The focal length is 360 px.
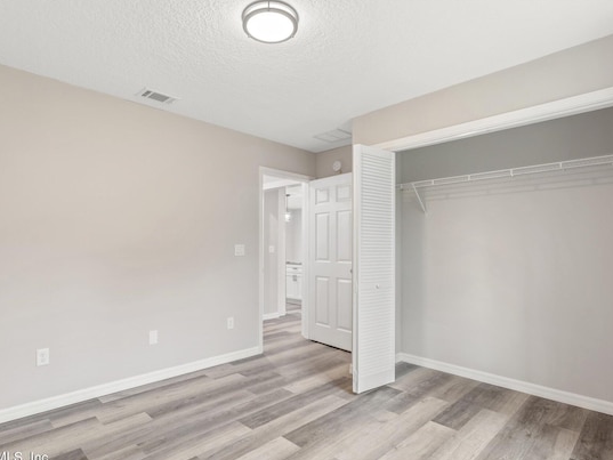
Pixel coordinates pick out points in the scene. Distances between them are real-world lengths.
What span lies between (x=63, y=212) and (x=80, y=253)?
37 cm

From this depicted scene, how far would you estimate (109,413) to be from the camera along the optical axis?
2703 mm

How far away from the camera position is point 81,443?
2293 millimetres

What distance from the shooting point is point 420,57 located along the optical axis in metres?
2.64

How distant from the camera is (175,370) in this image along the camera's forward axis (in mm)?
3524

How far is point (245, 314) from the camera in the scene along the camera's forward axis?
420cm

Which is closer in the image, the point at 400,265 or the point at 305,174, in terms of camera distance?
the point at 400,265

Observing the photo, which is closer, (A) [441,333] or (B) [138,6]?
(B) [138,6]

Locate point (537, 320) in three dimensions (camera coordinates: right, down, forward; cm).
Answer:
(203, 80, 328)

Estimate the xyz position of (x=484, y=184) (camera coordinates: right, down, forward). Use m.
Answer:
(1.74, -0.44, 3.63)

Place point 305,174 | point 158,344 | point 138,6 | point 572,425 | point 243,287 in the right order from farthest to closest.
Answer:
point 305,174
point 243,287
point 158,344
point 572,425
point 138,6

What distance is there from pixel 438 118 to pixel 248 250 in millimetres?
2441

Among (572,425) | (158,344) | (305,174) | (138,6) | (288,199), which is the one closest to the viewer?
(138,6)

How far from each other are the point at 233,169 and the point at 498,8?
2845 mm

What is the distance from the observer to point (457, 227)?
3.81 m

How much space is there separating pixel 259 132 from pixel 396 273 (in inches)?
90.7

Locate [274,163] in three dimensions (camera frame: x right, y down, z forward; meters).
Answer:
(-0.42, -0.84, 4.60)

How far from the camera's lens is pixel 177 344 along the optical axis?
3562mm

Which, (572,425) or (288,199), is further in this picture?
(288,199)

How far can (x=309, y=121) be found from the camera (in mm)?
3888

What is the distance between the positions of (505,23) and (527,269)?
210 centimetres

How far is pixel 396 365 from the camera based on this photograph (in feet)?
13.2

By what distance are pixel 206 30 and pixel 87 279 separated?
221cm
